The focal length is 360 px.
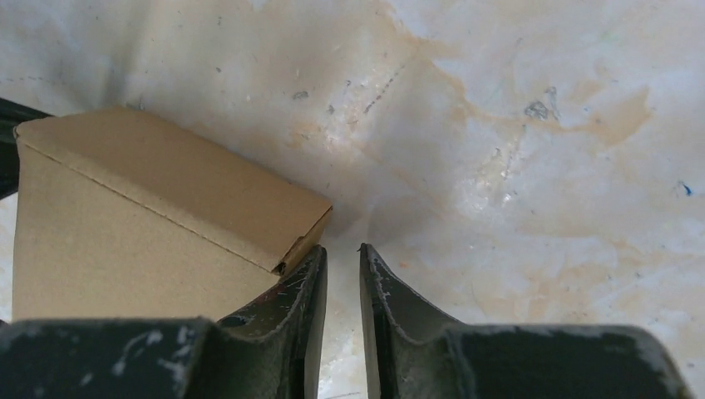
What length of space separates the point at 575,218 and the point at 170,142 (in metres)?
0.155

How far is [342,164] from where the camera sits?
0.144 m

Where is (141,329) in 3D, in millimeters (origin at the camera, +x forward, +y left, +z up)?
(33, 20, -12)

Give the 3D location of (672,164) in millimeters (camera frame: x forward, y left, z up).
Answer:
(122, -110, 13)

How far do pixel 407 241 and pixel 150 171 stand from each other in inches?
3.86

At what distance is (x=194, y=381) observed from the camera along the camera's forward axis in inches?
1.20

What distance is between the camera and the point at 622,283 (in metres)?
0.139

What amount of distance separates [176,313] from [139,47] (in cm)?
10.7

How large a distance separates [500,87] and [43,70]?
191 mm

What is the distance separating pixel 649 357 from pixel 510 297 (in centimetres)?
12.5

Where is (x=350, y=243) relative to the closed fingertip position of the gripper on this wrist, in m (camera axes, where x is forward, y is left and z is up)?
(0.006, -0.003, 0.002)

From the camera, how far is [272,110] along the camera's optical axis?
0.143 m

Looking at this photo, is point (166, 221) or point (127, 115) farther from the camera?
point (127, 115)

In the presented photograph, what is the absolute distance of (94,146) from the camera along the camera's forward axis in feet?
0.368

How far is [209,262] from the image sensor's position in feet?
0.350

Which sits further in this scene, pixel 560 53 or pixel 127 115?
pixel 127 115

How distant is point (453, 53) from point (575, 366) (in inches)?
4.50

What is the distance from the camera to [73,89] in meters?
0.156

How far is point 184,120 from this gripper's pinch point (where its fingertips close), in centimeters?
8.7

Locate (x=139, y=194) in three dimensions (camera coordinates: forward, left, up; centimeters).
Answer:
(10.5, 6.3, 0.2)

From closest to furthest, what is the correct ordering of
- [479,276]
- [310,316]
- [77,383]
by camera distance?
[77,383]
[310,316]
[479,276]

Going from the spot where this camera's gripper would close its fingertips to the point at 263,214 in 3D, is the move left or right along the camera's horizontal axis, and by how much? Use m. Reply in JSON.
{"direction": "left", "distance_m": 0.026}

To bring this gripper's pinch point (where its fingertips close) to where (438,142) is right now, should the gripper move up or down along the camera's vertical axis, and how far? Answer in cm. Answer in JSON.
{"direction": "up", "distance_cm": 4.3}

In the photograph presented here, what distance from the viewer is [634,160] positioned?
0.406 feet

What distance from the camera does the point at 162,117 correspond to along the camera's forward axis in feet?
0.500

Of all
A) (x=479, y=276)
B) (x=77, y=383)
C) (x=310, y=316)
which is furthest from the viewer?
(x=479, y=276)

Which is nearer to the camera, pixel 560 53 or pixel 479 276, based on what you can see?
pixel 560 53
